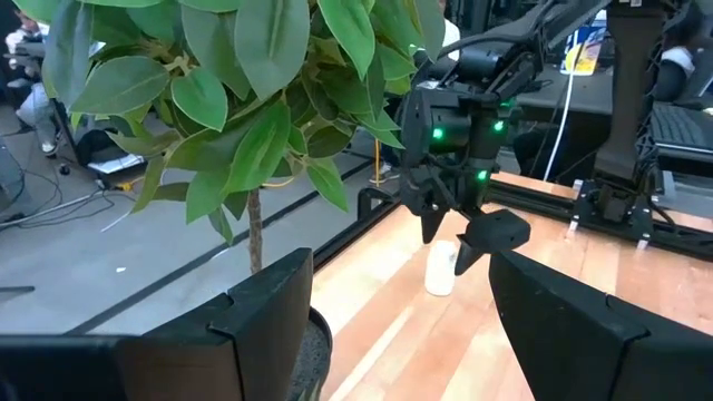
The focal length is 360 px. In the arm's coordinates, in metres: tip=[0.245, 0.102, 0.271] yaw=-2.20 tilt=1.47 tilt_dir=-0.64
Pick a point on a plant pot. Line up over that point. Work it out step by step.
Plant pot: pixel (313, 361)
Going straight down, the gripper lands: below the picture
Error right in the picture ~ -0.040 m
Error up in the picture ~ 0.132 m
Picture right, in the arm's axes = (cos(yaw), sin(yaw)) = (cos(-2.20), sin(-2.20)) = (-0.589, -0.808)
Picture up, in the arm's axes = (-sin(yaw), cos(yaw)) = (0.808, -0.589)
Move = error right * picture right + error up * picture up = -0.040 * (-0.589, -0.808) + 0.132 * (0.808, -0.589) = (0.130, -0.045) m
Goal = tip + move = (0.245, 0.102) + (0.130, -0.045) = (0.375, 0.057) m
Distance to move = sqrt(0.130**2 + (-0.045)**2) = 0.138 m
Lined up to begin with (within 0.02 m)? 0.138 >= 0.02, so no
